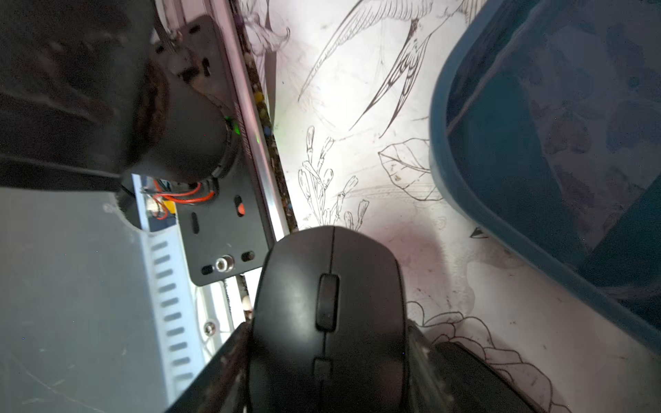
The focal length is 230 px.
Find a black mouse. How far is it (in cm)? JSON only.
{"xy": [327, 286], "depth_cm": 7.7}
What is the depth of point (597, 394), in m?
0.13
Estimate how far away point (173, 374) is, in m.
0.18
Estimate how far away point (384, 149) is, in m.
0.16
